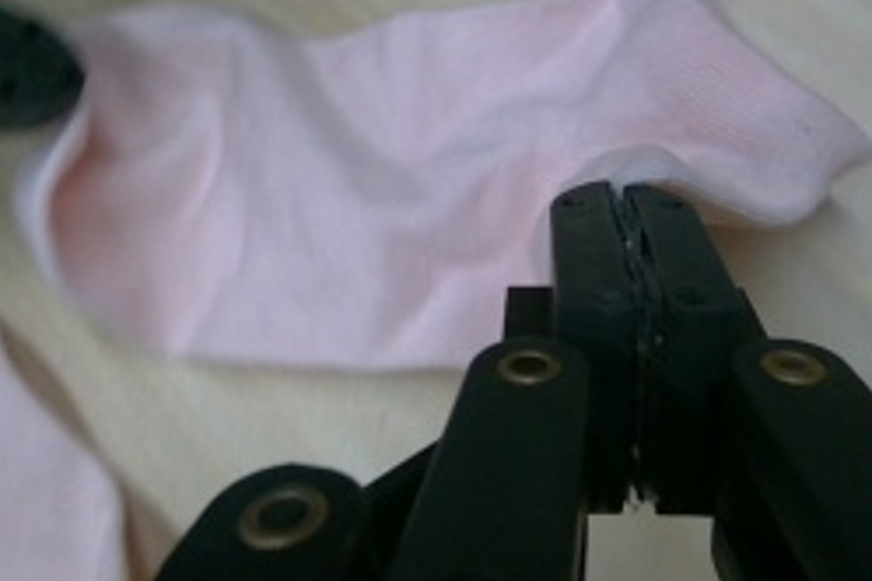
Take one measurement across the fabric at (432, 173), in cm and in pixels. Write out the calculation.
True span ~ 16.6 cm
Opposite edges: (23, 214), (859, 132)
Span in the image = sqrt((859 - 23)**2 + (214 - 132)**2) = 840 px
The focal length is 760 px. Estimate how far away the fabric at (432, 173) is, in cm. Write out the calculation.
Distance from the camera = focal length * true span / span in the image = 760 * 16.6 / 840 = 15.0 cm
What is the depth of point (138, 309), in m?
0.158
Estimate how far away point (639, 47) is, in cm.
14.9
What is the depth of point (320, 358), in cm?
14.6
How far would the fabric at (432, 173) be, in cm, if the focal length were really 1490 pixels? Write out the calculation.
Distance from the camera = focal length * true span / span in the image = 1490 * 16.6 / 840 = 29.4 cm
